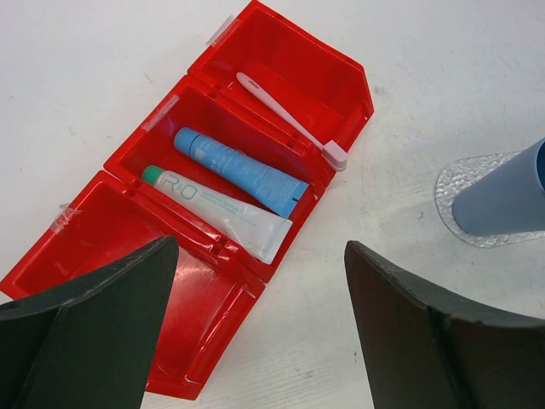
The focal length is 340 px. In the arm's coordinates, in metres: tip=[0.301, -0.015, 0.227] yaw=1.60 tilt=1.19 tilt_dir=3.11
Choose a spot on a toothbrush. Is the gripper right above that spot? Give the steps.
Toothbrush: pixel (334, 153)
Spot straight below the gripper: (241, 278)
Error right in the picture: about 0.087 m
Error up in the picture: about 0.123 m
Picture right, in the arm's axes = (cos(yaw), sin(yaw)) = (cos(1.60), sin(1.60)) = (-0.029, 1.000)
Picture up, in the arm's axes = (-sin(yaw), cos(yaw)) = (-1.000, -0.029)
Move = error right * picture right + error up * picture up = 0.087 * (-0.029, 1.000) + 0.123 * (-1.000, -0.029) = (-0.126, 0.083) m
Target = tip + move = (0.301, -0.015) + (-0.126, 0.083) = (0.175, 0.068) m
Length of the move = sqrt((-0.126)^2 + 0.083^2) = 0.151 m
Lined up (within 0.02 m)? 0.151 >= 0.02, so no
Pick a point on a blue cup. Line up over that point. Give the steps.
Blue cup: pixel (504, 204)
Spot straight below the gripper: (241, 278)
Error right in the picture: about 0.251 m
Error up in the picture: about 0.074 m
Picture right, in the arm's axes = (cos(yaw), sin(yaw)) = (cos(1.60), sin(1.60)) = (-0.029, 1.000)
Picture up, in the arm's axes = (-sin(yaw), cos(yaw)) = (-1.000, -0.029)
Move = error right * picture right + error up * picture up = 0.251 * (-0.029, 1.000) + 0.074 * (-1.000, -0.029) = (-0.081, 0.249) m
Target = tip + move = (0.301, -0.015) + (-0.081, 0.249) = (0.220, 0.234) m
Length of the move = sqrt((-0.081)^2 + 0.249^2) = 0.262 m
Lined up before moving (within 0.02 m)? 0.262 >= 0.02, so no
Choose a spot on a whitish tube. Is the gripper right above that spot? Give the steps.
Whitish tube: pixel (260, 230)
Spot straight below the gripper: (241, 278)
Error right in the picture: about 0.016 m
Error up in the picture: about 0.047 m
Picture right, in the arm's axes = (cos(yaw), sin(yaw)) = (cos(1.60), sin(1.60)) = (-0.029, 1.000)
Picture up, in the arm's axes = (-sin(yaw), cos(yaw)) = (-1.000, -0.029)
Move = error right * picture right + error up * picture up = 0.016 * (-0.029, 1.000) + 0.047 * (-1.000, -0.029) = (-0.047, 0.015) m
Target = tip + move = (0.301, -0.015) + (-0.047, 0.015) = (0.254, 0.000) m
Length of the move = sqrt((-0.047)^2 + 0.015^2) = 0.049 m
Lined up (within 0.02 m)? 0.049 >= 0.02, so no
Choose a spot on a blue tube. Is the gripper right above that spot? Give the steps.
Blue tube: pixel (277, 189)
Spot straight below the gripper: (241, 278)
Error right in the picture: about 0.033 m
Error up in the picture: about 0.090 m
Picture right, in the arm's axes = (cos(yaw), sin(yaw)) = (cos(1.60), sin(1.60)) = (-0.029, 1.000)
Picture up, in the arm's axes = (-sin(yaw), cos(yaw)) = (-1.000, -0.029)
Move = error right * picture right + error up * picture up = 0.033 * (-0.029, 1.000) + 0.090 * (-1.000, -0.029) = (-0.091, 0.030) m
Target = tip + move = (0.301, -0.015) + (-0.091, 0.030) = (0.210, 0.015) m
Length of the move = sqrt((-0.091)^2 + 0.030^2) = 0.096 m
Lined up (within 0.02 m)? 0.096 >= 0.02, so no
